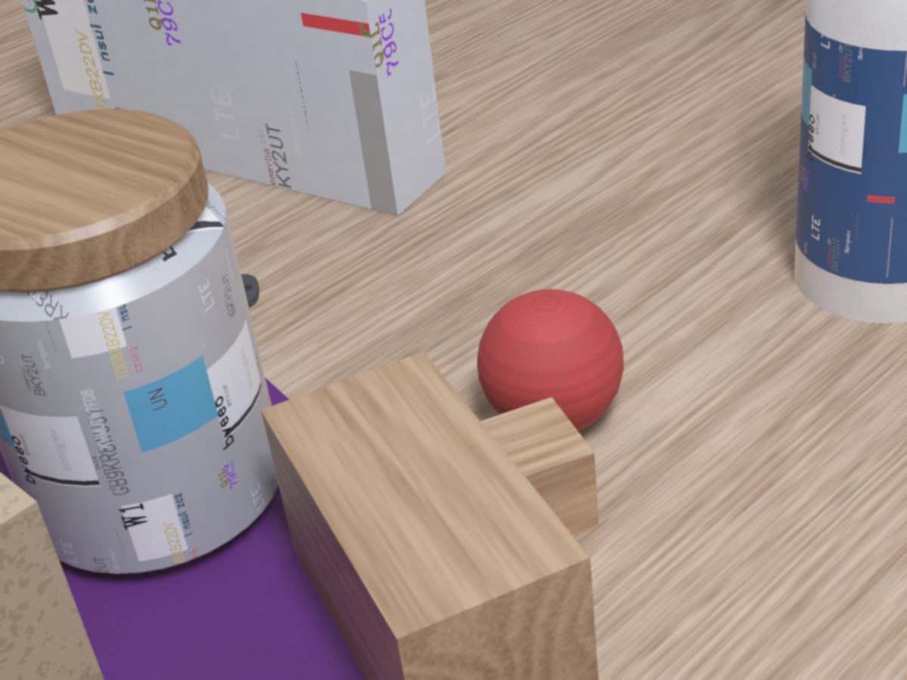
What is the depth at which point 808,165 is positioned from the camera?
43.4cm

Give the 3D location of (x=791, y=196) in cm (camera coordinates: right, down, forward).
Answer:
(12.3, -5.2, 51.1)

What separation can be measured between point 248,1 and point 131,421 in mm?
213

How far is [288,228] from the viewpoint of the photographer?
1.742 ft

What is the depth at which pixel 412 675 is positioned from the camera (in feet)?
0.984

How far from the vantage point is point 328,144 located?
0.528m

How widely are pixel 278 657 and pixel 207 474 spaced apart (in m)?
0.051

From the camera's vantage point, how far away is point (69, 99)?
59.8 cm

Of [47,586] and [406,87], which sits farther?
[406,87]

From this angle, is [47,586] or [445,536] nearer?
[47,586]

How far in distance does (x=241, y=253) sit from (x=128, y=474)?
17.3 cm

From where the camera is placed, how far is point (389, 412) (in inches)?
13.93

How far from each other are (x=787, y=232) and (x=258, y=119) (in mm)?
204

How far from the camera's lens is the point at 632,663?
0.344m

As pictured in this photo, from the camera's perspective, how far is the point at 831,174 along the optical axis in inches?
16.70

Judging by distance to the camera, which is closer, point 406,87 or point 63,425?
point 63,425

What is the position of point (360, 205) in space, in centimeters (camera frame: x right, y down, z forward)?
(-3.5, -5.1, 53.7)
